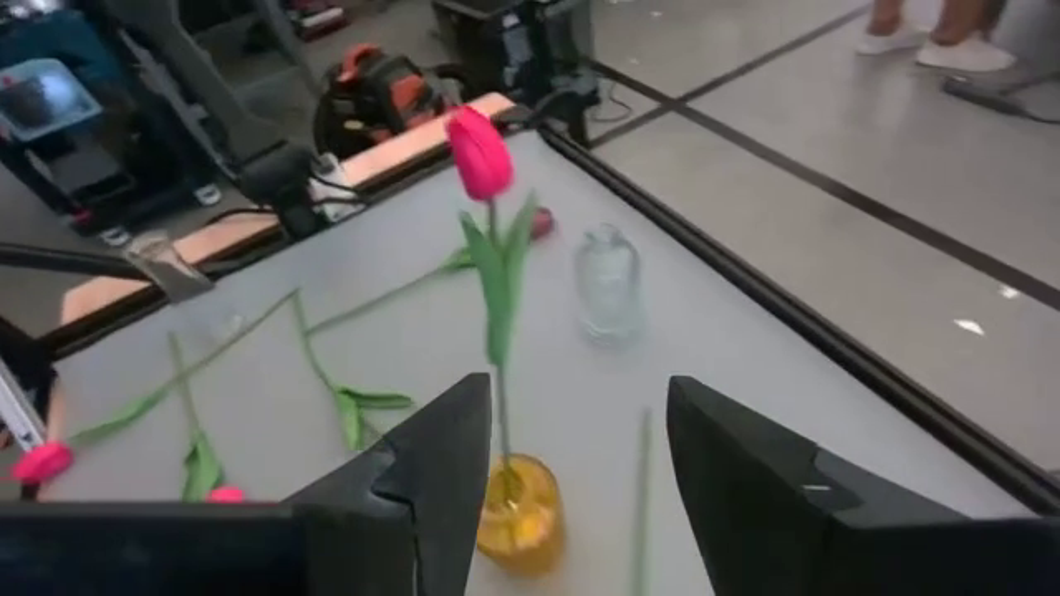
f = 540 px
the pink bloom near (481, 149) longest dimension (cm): 4.6
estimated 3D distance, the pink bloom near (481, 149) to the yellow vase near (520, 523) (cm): 23.7
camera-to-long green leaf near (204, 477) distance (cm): 50.2
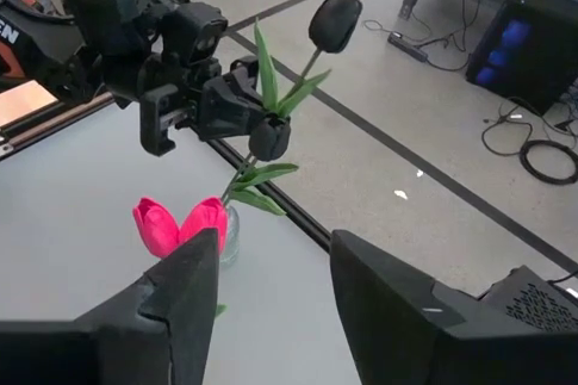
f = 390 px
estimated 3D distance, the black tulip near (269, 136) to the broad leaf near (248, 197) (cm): 8.8
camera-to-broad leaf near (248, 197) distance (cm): 39.5
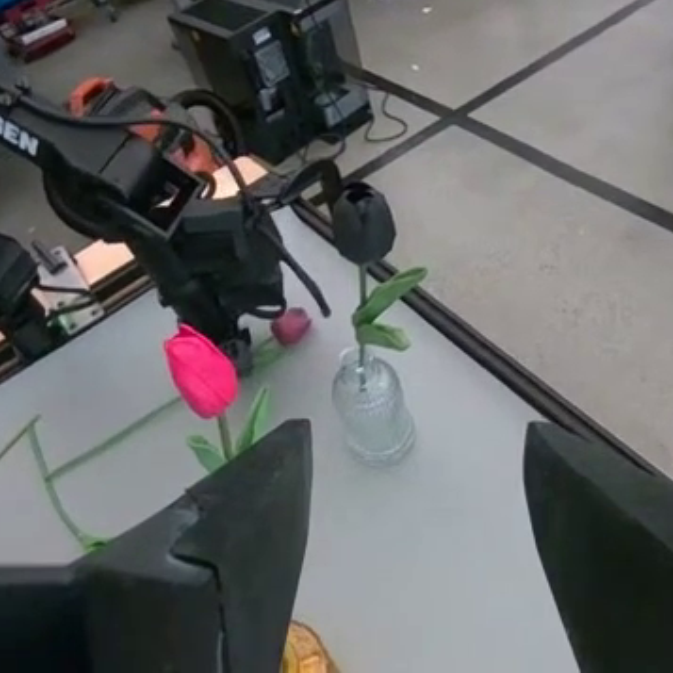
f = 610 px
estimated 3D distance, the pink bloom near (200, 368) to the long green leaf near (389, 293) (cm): 14.3
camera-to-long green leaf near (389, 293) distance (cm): 38.1
